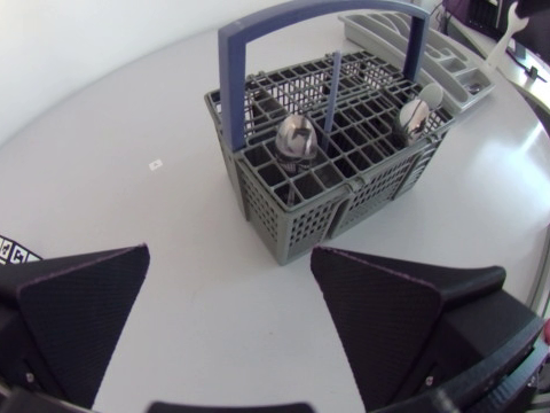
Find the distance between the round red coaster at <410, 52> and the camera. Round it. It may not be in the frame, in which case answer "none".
none
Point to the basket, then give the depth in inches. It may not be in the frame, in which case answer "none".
<334, 172>, 7 inches
